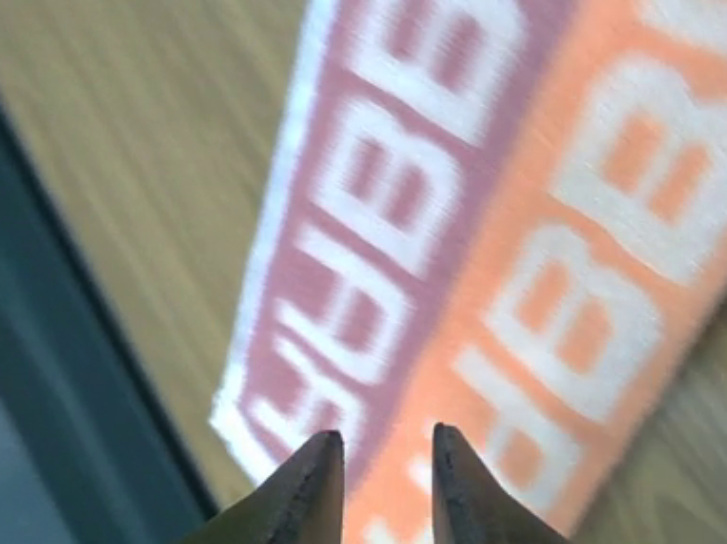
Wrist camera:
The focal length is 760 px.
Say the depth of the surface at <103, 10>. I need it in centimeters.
The distance between the lens and the surface at <103, 10> is 27.1 cm.
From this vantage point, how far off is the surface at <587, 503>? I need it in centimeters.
The camera sees the surface at <587, 503> at a depth of 19.0 cm.
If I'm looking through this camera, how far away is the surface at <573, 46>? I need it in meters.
The estimated depth of the surface at <573, 46> from the camera is 0.158 m.
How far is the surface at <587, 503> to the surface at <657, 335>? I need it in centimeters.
The surface at <587, 503> and the surface at <657, 335> are 5.4 cm apart.
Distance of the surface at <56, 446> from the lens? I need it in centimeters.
The surface at <56, 446> lies at roughly 38.9 cm from the camera.
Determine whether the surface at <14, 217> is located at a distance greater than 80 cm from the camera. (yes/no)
no
